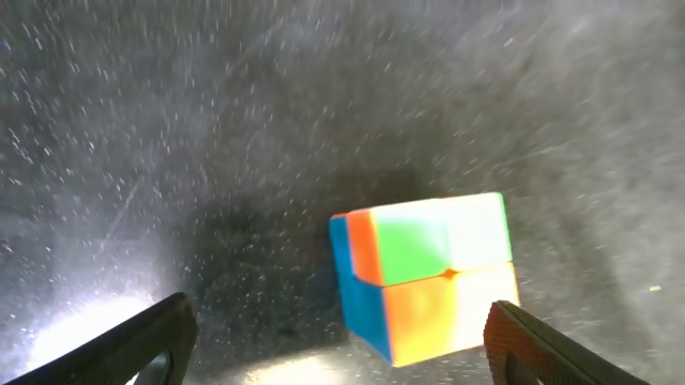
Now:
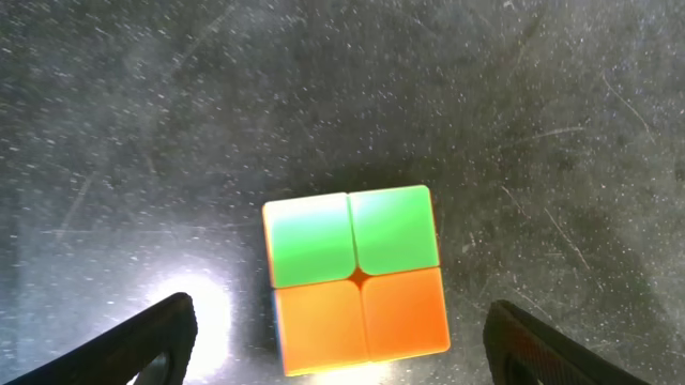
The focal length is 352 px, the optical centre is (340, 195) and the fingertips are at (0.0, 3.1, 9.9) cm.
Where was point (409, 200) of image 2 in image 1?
[487, 206]
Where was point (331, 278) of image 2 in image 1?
[427, 275]
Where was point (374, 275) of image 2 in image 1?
[459, 271]
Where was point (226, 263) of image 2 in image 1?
[281, 271]
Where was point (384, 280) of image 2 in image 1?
[468, 275]
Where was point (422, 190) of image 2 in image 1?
[494, 197]
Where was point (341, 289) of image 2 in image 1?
[435, 284]
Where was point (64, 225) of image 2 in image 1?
[109, 234]
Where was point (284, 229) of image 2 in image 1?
[392, 231]
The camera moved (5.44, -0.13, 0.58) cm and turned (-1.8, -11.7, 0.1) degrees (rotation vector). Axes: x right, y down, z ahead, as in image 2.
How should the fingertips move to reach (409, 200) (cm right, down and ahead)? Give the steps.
Same point in image 1: (487, 206)
Lens distortion: small
With the camera's turn undone = (487, 206) rotated by (1.8, 11.7, -0.1) degrees = (581, 195)
Disparity in x = 581 - 409 = 172 px
Pixels from centre = 581 - 340 = 241 px
Depth = (focal length * move right - pixels from centre * move ahead) / disparity = (352 * 5.44 - 241 * 0.58) / 172 = (1914.88 - 139.78) / 172 = 1775.1 / 172 = 10.3 cm
Right of the camera = (x - centre x) * depth / focal length = (409 - 340) * 10.3 / 352 = 2.0 cm
Down from the camera = (y - centre y) * depth / focal length = (200 - 195) * 10.3 / 352 = 0.1 cm
Offset = (right, down, depth) - fingertips = (2.0, 0.1, 10.3) - (0.0, 3.1, 9.9) = (2.0, -3.0, 0.4) cm
Is that point where the fingertips would close? no
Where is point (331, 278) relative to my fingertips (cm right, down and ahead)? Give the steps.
Same point in image 1: (427, 275)
Lens distortion: small
With the camera's turn undone = (427, 275) rotated by (1.8, 11.7, -0.1) degrees = (508, 269)
Disparity in x = 508 - 331 = 177 px
Pixels from centre = 508 - 340 = 168 px
Depth = (focal length * move right - pixels from centre * move ahead) / disparity = (352 * 5.44 - 168 * 0.58) / 177 = (1914.88 - 97.44) / 177 = 1817.44 / 177 = 10.3 cm
Right of the camera = (x - centre x) * depth / focal length = (331 - 340) * 10.3 / 352 = -0.3 cm
Down from the camera = (y - centre y) * depth / focal length = (278 - 195) * 10.3 / 352 = 2.4 cm
Offset = (right, down, depth) - fingertips = (-0.3, 2.4, 10.3) - (0.0, 3.1, 9.9) = (-0.3, -0.7, 0.4) cm
Is that point where the fingertips would close? maybe
